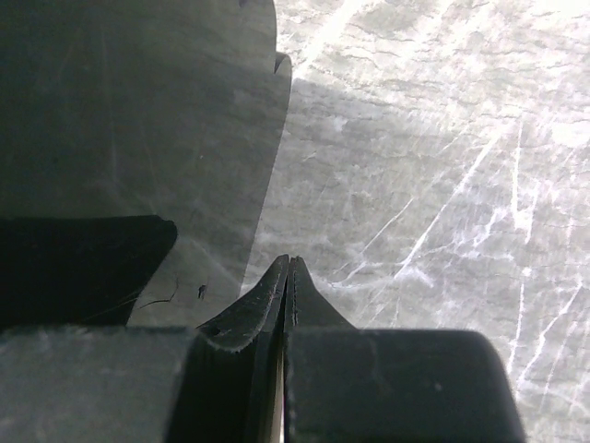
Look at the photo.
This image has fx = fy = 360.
Seen from the camera, the surface at x=463, y=49 lies at a depth of 19.9 centimeters.
The surface at x=428, y=376 lies at roughly 3.1 centimeters from the camera.
Measured from the camera, the farther of the surface at x=59, y=269 and the surface at x=530, y=76 is the surface at x=59, y=269.
Measured from the camera, the surface at x=290, y=286 is 10.8 centimeters away.
Taking depth into account, the surface at x=530, y=76 and the surface at x=463, y=49 are 4.0 centimeters apart.
